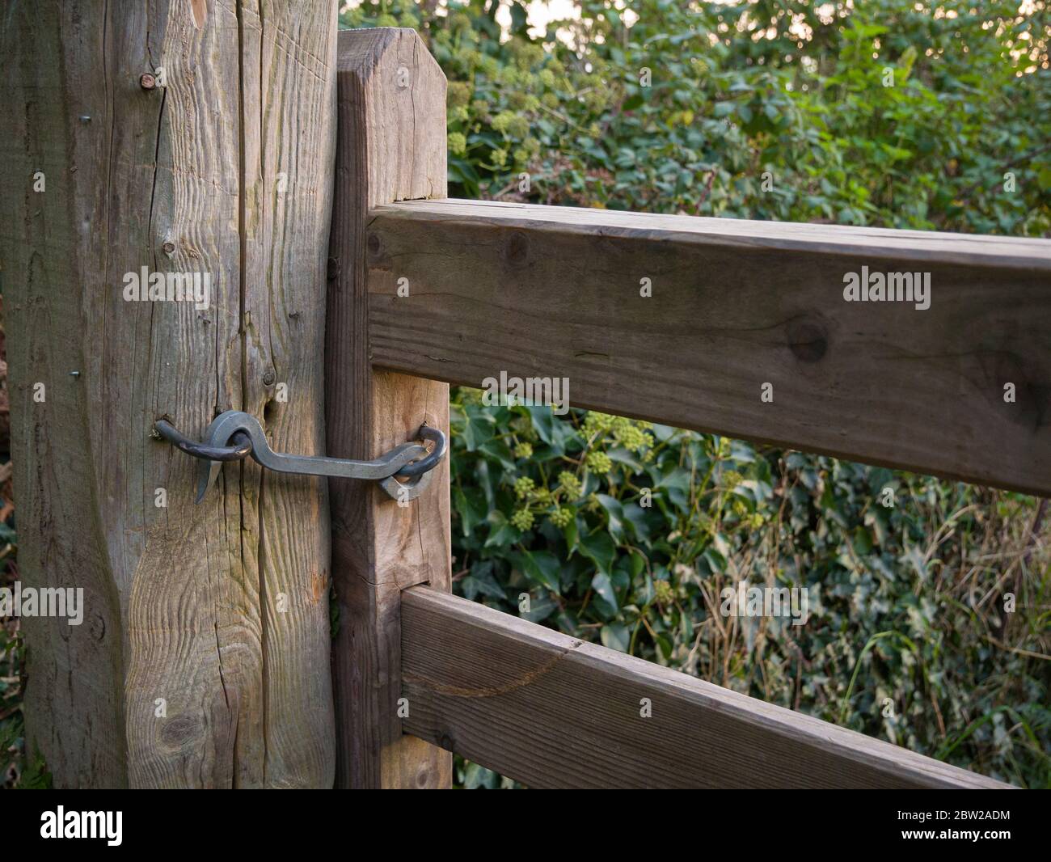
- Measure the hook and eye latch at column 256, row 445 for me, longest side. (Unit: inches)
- 6.6 in.
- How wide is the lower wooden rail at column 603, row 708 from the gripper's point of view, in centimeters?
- 7.8 cm.
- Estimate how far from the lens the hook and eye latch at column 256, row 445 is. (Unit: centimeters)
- 91.1 cm.
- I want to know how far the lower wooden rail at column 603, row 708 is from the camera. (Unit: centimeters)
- 90.4 cm.
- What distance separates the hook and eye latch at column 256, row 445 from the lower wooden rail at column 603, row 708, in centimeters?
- 26.1 cm.
